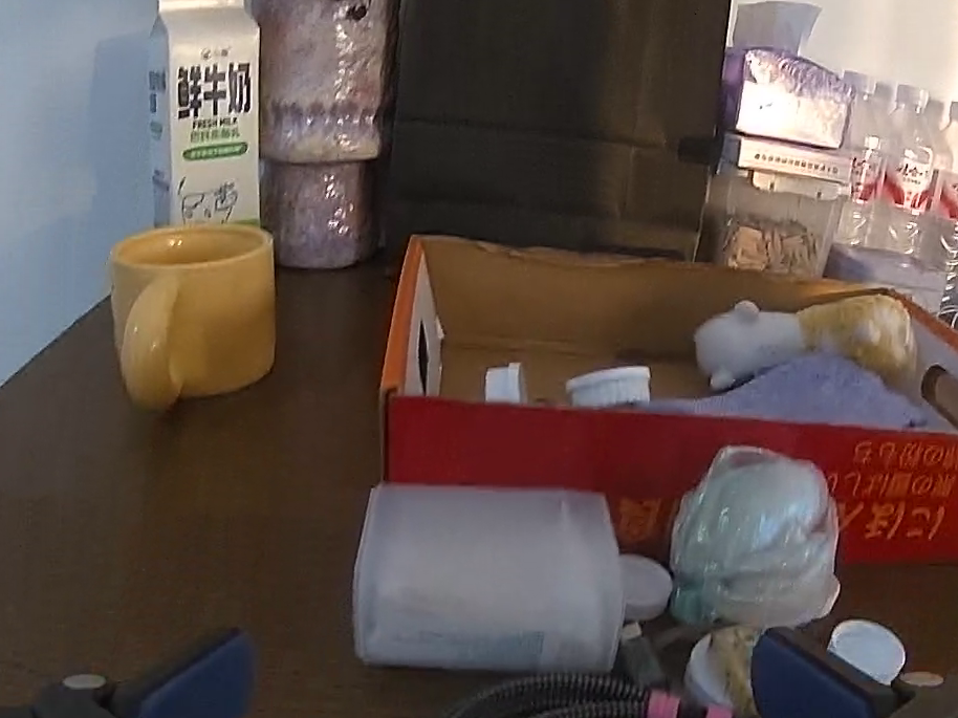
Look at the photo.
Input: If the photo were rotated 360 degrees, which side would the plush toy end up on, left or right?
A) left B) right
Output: B
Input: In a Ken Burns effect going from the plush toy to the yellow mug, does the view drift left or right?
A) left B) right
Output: A
